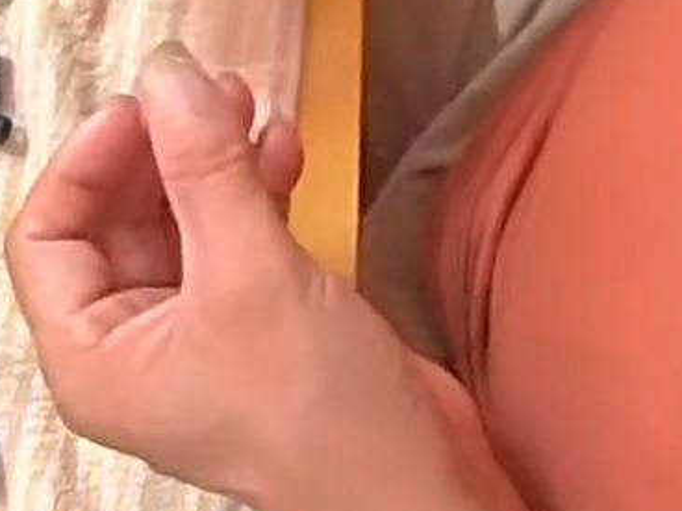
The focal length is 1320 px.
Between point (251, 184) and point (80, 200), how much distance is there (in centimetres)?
4.7

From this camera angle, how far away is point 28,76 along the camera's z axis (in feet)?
1.329

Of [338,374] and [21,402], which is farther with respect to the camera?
[21,402]

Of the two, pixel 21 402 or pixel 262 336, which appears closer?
pixel 262 336

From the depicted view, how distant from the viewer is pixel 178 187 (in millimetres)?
306

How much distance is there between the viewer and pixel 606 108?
35.2 centimetres

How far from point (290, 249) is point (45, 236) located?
66 mm

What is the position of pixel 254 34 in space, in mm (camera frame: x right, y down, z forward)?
(-27, -70, 419)

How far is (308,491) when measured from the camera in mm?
293

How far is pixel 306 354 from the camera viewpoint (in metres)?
0.290

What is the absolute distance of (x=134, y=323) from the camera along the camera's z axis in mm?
312

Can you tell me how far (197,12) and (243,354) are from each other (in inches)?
6.46

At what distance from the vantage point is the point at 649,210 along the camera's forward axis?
32.7cm

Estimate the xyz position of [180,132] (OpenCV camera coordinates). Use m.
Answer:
(-0.038, -0.029, 0.308)

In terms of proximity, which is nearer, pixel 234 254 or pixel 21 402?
pixel 234 254

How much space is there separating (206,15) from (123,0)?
2.8 centimetres

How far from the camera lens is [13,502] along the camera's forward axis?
0.379 m

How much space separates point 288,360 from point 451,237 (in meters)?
0.166

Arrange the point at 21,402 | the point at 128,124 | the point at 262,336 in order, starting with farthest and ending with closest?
the point at 21,402 → the point at 128,124 → the point at 262,336

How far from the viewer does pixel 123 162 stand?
325 millimetres

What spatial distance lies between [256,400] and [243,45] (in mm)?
161

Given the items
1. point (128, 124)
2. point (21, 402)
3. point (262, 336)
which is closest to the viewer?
point (262, 336)

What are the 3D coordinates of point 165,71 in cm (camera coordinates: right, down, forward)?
(-4.2, -4.4, 31.5)
